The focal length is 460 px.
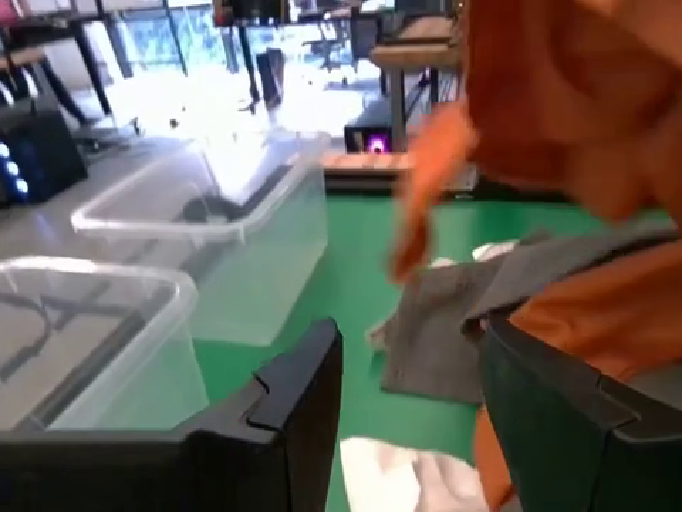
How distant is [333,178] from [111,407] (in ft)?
1.949

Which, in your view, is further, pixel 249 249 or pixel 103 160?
pixel 103 160

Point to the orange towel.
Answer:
(618, 128)

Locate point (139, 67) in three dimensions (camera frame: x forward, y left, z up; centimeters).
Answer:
(464.8, 198.2, 186.0)

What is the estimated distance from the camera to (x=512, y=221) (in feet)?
2.081

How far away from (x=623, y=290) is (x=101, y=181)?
3.810 m

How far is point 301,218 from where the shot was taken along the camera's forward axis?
20.70 inches

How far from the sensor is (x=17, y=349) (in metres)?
0.376

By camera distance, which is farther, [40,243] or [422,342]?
[40,243]

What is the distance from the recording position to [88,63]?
4175 millimetres

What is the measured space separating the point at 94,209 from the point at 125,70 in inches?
193.90

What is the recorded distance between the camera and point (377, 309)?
51.1 centimetres

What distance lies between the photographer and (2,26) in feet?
11.095

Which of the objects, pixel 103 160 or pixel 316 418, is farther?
pixel 103 160

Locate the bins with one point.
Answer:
(50, 342)

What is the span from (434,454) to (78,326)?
11.84 inches

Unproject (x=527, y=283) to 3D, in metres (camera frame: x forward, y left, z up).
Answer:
(0.355, -0.148, -0.022)

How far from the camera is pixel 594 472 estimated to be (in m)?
0.058

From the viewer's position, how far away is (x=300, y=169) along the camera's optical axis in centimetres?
48.8
